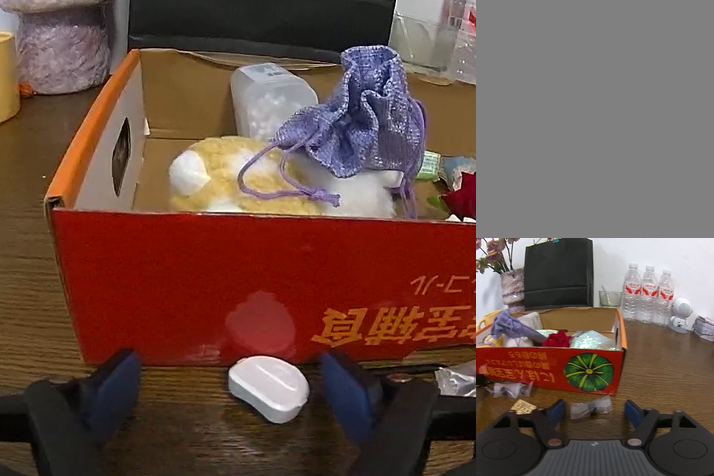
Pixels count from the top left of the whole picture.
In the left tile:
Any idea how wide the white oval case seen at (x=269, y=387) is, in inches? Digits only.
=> 1.1
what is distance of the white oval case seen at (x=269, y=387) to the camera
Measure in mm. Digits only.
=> 149
